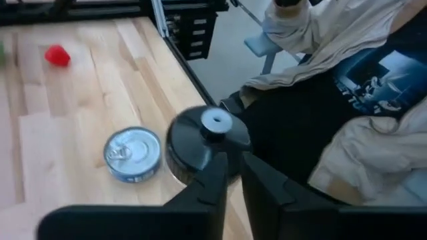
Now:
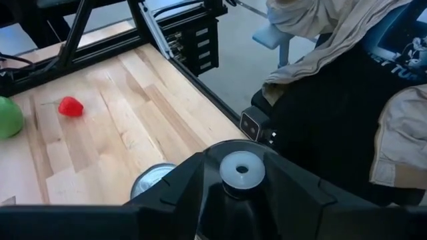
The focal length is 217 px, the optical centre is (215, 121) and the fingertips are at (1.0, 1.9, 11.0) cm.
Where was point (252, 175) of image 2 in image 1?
[223, 124]
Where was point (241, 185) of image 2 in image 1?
[214, 129]
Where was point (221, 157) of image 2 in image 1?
[202, 111]
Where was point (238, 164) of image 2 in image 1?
[215, 116]
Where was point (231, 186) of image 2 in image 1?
[207, 128]
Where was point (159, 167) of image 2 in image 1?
[135, 130]
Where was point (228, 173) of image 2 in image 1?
[207, 120]
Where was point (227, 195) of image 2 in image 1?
[203, 137]
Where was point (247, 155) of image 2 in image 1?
[222, 112]
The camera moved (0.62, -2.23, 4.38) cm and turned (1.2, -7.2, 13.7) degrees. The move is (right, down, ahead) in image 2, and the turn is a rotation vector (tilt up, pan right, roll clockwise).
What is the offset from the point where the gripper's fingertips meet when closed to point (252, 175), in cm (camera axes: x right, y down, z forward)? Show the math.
Same point in image 1: (223, 124)
Lens distortion: small
Corrected for the turn = (223, 124) rotated by (-1.2, 7.2, -13.7) degrees = (251, 123)
Shift in y = 123 - 175 = -52 px
Pixels from centre = 123 - 121 = 2 px
Depth = (focal length * move down - pixels from centre * move ahead) / shift = (217 * (-2.23) - 2 * 4.38) / (-52) = (-483.91 - 8.76) / (-52) = -492.67 / (-52) = 9.5 cm
Right of the camera = (x - centre x) * depth / focal length = (252 - 215) * 9.5 / 217 = 1.6 cm
Down from the camera = (y - centre y) * depth / focal length = (175 - 121) * 9.5 / 217 = 2.4 cm
From the fingertips = (right, down, depth) - fingertips = (1.6, 2.4, 9.5) - (1.0, 1.9, 11.0) = (0.6, 0.5, -1.5) cm
Between the fingers? yes
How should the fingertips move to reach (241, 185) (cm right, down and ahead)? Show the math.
Same point in image 1: (214, 129)
Lens distortion: small
Corrected for the turn = (214, 129) rotated by (-1.2, 7.2, -13.7) degrees = (244, 130)
Shift in y = 130 - 185 = -55 px
Pixels from centre = 130 - 121 = 9 px
Depth = (focal length * move down - pixels from centre * move ahead) / shift = (217 * (-2.23) - 9 * 4.38) / (-55) = (-483.91 - 39.42) / (-55) = -523.33 / (-55) = 9.5 cm
Right of the camera = (x - centre x) * depth / focal length = (241 - 215) * 9.5 / 217 = 1.1 cm
Down from the camera = (y - centre y) * depth / focal length = (185 - 121) * 9.5 / 217 = 2.8 cm
From the fingertips = (right, down, depth) - fingertips = (1.1, 2.8, 9.5) - (1.0, 1.9, 11.0) = (0.1, 0.9, -1.5) cm
Between the fingers? yes
